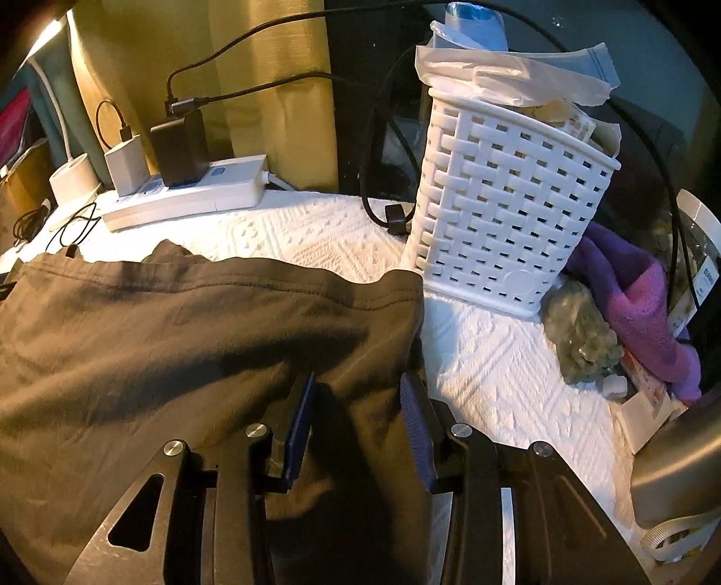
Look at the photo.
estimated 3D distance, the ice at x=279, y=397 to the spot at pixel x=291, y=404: Ice not visible
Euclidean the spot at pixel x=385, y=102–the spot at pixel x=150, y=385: 226 mm
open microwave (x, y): Not in view
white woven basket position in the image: x=509, y=203
